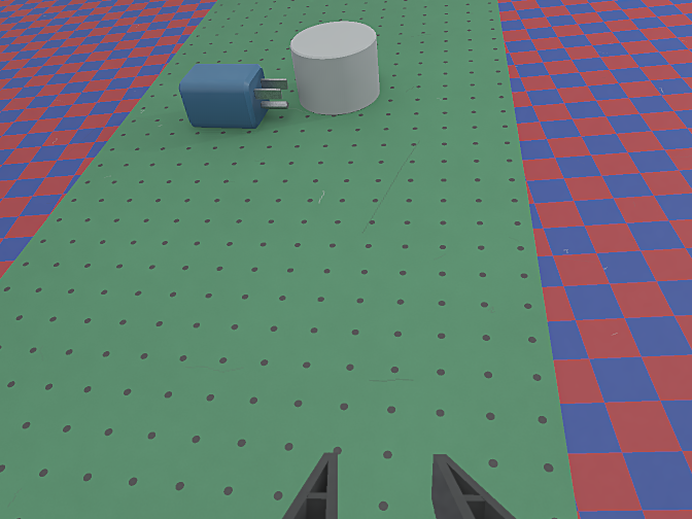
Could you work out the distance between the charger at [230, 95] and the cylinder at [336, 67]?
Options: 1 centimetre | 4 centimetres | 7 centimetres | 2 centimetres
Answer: 7 centimetres
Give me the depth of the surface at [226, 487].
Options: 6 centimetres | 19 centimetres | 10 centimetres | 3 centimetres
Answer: 19 centimetres
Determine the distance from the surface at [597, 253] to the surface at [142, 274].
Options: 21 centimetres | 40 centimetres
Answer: 21 centimetres
